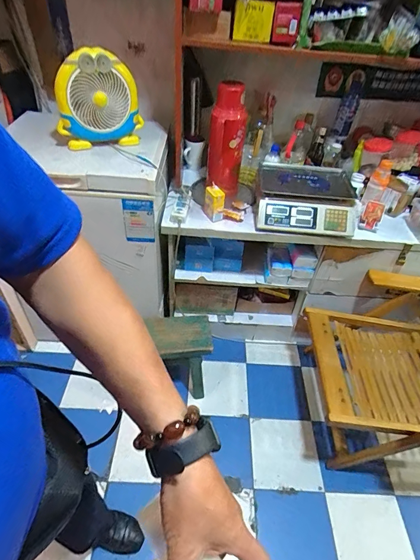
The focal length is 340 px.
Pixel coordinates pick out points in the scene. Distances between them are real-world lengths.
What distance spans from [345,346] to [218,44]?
115.1 cm

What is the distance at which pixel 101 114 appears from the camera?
41.86 inches

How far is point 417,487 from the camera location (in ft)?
3.955

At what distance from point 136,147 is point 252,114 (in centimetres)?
43.4

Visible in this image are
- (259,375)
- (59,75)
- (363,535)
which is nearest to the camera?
(59,75)

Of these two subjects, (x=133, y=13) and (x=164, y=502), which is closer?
(x=164, y=502)

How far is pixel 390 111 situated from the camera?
4.211ft

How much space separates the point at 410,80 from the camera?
115.0cm

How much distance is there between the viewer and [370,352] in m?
1.410

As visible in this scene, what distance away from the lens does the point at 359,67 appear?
1.161 meters

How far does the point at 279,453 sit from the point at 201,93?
4.394 feet

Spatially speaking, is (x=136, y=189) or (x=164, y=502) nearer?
(x=164, y=502)

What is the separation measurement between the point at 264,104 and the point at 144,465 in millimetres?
1367

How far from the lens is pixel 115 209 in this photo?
3.510ft

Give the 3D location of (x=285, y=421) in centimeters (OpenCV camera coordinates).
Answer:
(29.3, 54.8, 133.5)

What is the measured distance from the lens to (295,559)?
3.394 ft

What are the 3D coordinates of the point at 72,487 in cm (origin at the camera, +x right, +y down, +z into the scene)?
(-16.8, 25.4, 42.3)

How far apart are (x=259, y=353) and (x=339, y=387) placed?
0.512 metres

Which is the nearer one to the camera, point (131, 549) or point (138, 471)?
point (131, 549)

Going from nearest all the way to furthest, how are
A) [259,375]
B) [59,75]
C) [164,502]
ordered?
[164,502], [59,75], [259,375]

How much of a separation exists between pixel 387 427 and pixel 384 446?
12.9 centimetres

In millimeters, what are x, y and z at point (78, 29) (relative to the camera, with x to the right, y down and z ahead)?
(-502, -958, 1319)

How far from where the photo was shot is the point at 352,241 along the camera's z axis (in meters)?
1.157
